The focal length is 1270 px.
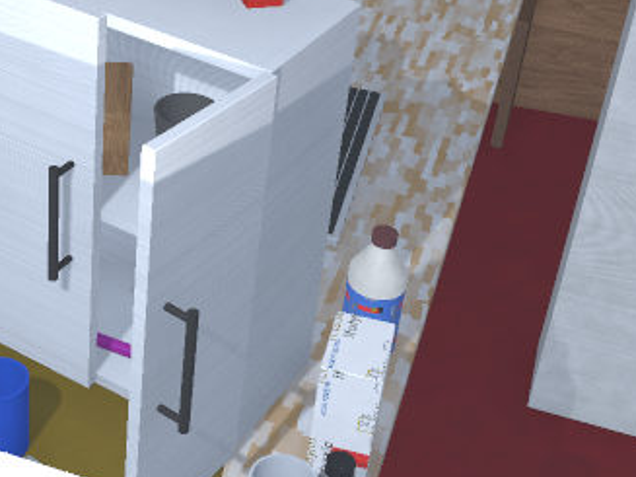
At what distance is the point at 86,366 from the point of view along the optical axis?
4.767 feet

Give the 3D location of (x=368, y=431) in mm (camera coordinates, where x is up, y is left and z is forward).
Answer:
(-196, -51, 1334)

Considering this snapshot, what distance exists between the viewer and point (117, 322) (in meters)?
1.552

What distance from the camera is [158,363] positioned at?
1173 millimetres

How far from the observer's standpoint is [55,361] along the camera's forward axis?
1.476 m

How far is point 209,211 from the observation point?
1.136m

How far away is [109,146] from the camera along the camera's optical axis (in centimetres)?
137.2

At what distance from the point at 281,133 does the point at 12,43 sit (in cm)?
29.6

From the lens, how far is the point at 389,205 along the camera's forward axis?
1.856 m

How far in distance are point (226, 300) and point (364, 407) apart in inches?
7.48

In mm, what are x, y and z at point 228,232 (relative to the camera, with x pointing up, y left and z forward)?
(5, 83, 1185)

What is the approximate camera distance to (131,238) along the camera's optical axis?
160.6 centimetres

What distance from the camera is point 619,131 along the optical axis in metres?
2.498

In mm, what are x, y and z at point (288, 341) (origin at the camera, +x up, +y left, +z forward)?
(-117, 34, 1464)
